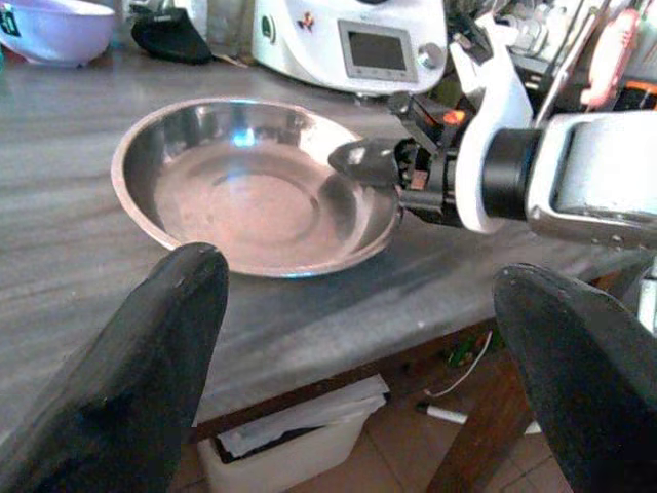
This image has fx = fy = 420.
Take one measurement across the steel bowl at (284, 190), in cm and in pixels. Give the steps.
Physical size ≈ 16.5 cm
Endpoints: (112, 171), (398, 204)
Apparent size = √((398 − 112)² + (204 − 171)²) = 288 px
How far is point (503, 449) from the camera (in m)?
0.61
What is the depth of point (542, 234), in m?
0.19
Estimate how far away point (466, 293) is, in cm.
22.6
